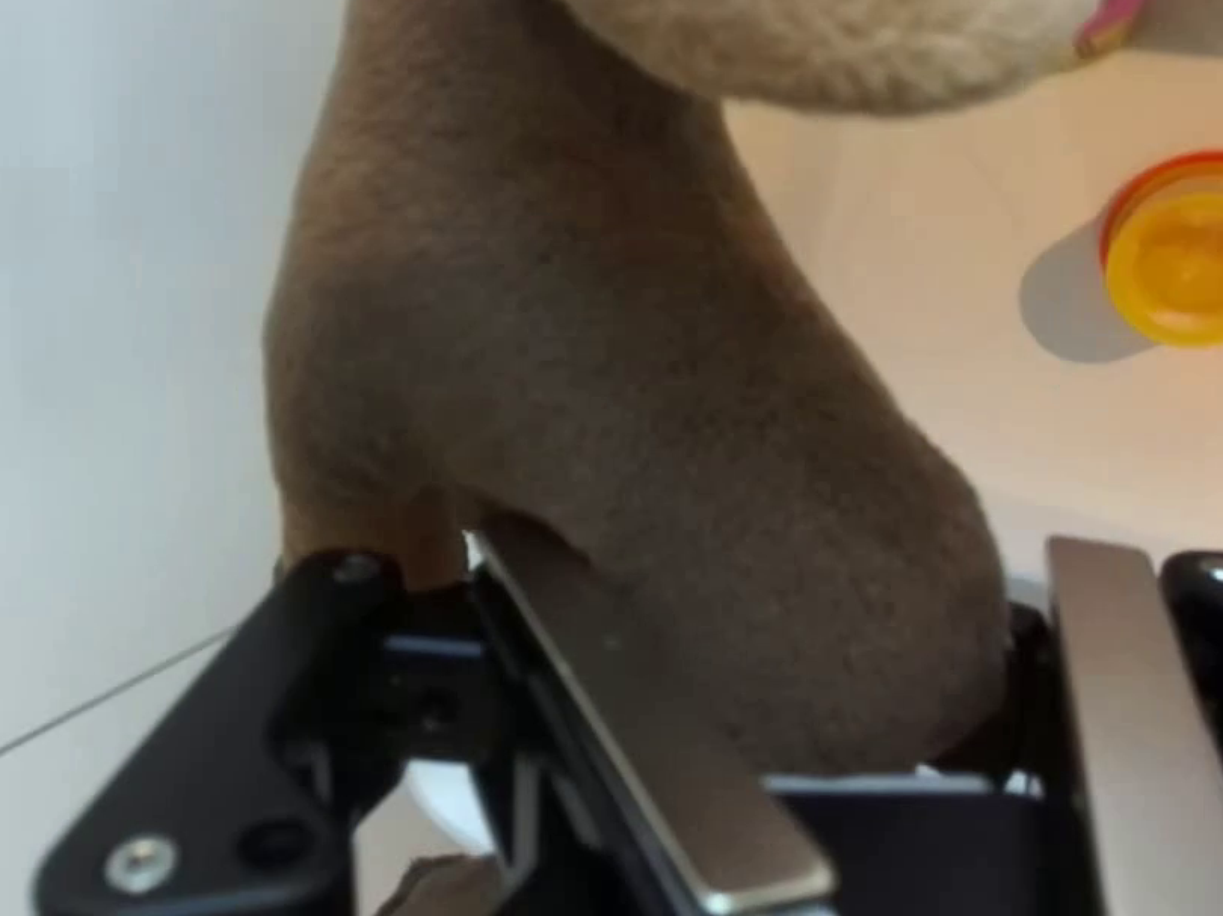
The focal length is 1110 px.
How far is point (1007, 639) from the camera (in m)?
0.108
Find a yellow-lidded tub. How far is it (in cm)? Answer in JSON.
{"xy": [1199, 267], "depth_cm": 28.9}
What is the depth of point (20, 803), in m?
0.633
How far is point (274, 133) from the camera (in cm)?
64.2
